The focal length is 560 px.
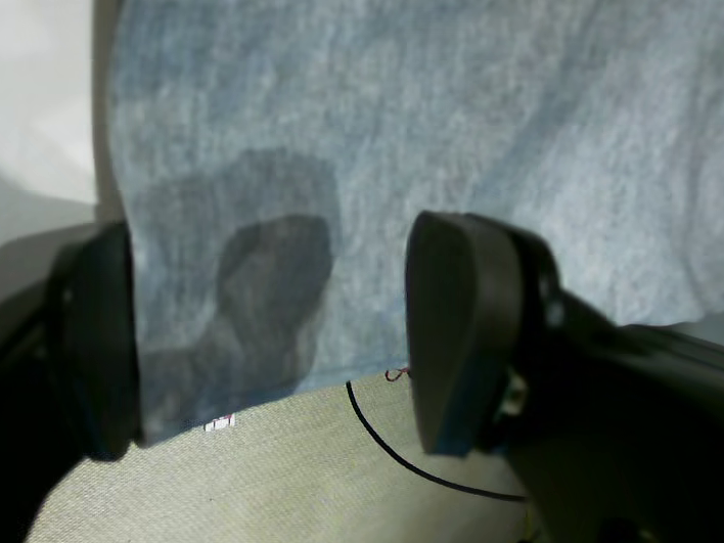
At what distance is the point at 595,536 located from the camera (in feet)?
0.239

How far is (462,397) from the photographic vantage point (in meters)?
0.087

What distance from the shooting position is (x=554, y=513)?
0.080 m

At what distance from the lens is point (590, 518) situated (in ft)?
0.242

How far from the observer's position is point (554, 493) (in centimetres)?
8.0
